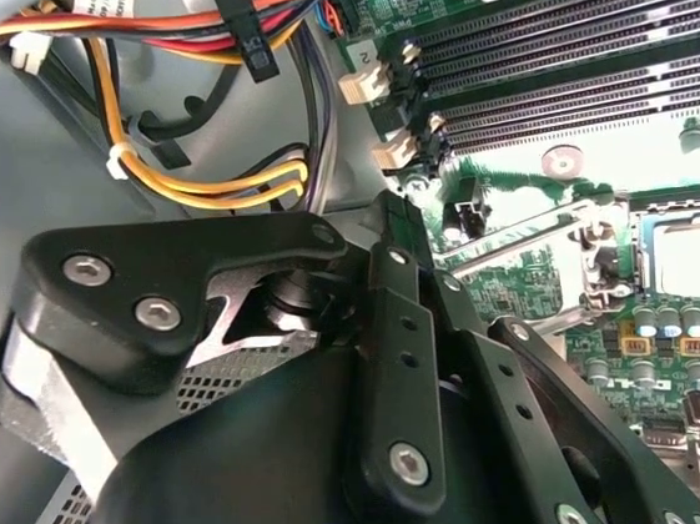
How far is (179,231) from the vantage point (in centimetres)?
9.2

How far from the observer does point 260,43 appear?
9.4 centimetres

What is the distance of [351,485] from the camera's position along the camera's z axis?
2.45 inches

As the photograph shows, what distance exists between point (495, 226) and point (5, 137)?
159 millimetres

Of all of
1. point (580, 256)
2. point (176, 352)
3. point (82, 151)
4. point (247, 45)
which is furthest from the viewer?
point (82, 151)

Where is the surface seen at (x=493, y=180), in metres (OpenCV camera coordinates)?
(0.043, -0.025, 0.148)

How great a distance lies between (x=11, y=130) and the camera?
0.16 m

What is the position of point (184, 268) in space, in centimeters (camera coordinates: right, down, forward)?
(-2.8, 0.1, 8.4)

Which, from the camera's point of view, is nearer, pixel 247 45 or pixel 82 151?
pixel 247 45

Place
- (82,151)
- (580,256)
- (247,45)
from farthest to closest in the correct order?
1. (82,151)
2. (580,256)
3. (247,45)

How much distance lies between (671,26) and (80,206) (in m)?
0.18

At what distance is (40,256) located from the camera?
71 millimetres

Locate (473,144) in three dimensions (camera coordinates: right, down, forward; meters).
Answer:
(0.034, -0.032, 0.133)

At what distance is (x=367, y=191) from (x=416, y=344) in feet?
0.33

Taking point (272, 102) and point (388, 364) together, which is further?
point (272, 102)

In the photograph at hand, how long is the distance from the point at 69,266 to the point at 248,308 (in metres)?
0.04

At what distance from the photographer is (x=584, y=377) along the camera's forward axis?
0.21 meters

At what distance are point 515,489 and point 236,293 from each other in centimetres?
6.1

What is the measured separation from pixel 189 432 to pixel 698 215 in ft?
0.45

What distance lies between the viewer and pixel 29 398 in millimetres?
79

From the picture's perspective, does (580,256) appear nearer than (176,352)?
No

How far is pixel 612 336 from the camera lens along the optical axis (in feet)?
0.61

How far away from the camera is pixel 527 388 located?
9.1 cm
